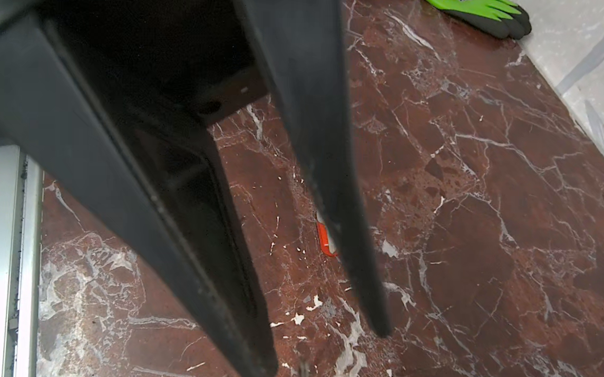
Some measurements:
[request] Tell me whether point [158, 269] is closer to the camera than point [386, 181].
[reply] yes
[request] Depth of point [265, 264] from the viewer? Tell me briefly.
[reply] The camera is separated from point [265, 264] by 0.35m.
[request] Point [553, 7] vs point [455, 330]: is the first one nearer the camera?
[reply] no
